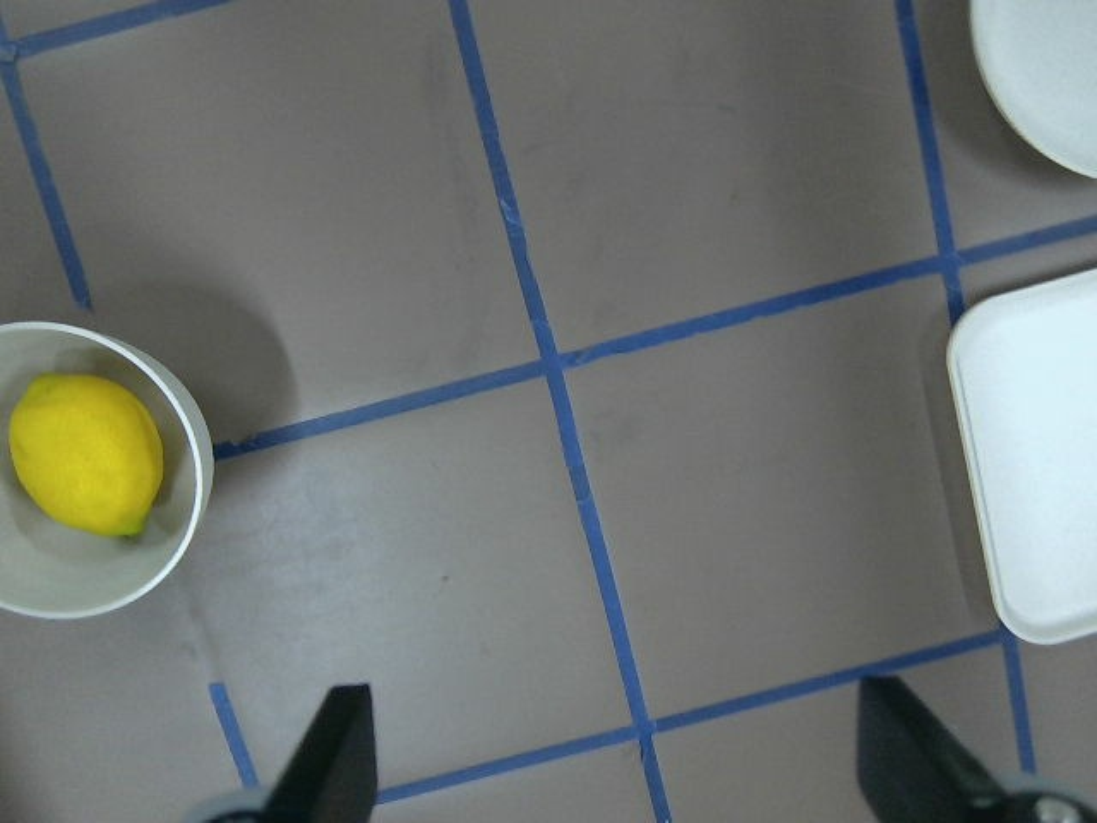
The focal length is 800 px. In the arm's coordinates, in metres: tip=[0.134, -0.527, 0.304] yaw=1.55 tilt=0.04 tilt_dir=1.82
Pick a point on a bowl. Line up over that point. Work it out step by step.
Bowl: at (62, 573)
Spot straight below the gripper: (555, 462)
Gap right in the image: about -0.277 m
Gap up in the image: about -0.050 m
Image right, in the arm's axes = (cos(yaw), sin(yaw)) = (cos(1.55), sin(1.55)) = (0.021, 1.000)
Image up, in the arm's axes = (-sin(yaw), cos(yaw)) = (-1.000, 0.021)
Move = gap right * image right + gap up * image up = -0.277 * (0.021, 1.000) + (-0.050) * (-1.000, 0.021) = (0.044, -0.278) m
Goal = tip + move = (0.134, -0.527) + (0.044, -0.278) = (0.178, -0.805) m
Distance to move = sqrt(0.044^2 + (-0.278)^2) = 0.281 m
Lined up before the move (within 0.02 m)? 0.281 >= 0.02, so no
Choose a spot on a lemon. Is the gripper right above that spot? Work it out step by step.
Lemon: at (86, 444)
Spot straight below the gripper: (555, 462)
Gap right in the image: about -0.248 m
Gap up in the image: about 0.024 m
Image right, in the arm's axes = (cos(yaw), sin(yaw)) = (cos(1.55), sin(1.55)) = (0.021, 1.000)
Image up, in the arm's axes = (-sin(yaw), cos(yaw)) = (-1.000, 0.021)
Move = gap right * image right + gap up * image up = -0.248 * (0.021, 1.000) + 0.024 * (-1.000, 0.021) = (-0.029, -0.247) m
Goal = tip + move = (0.134, -0.527) + (-0.029, -0.247) = (0.105, -0.774) m
Distance to move = sqrt((-0.029)^2 + (-0.247)^2) = 0.249 m
Lined up (within 0.02 m)? 0.249 >= 0.02, so no
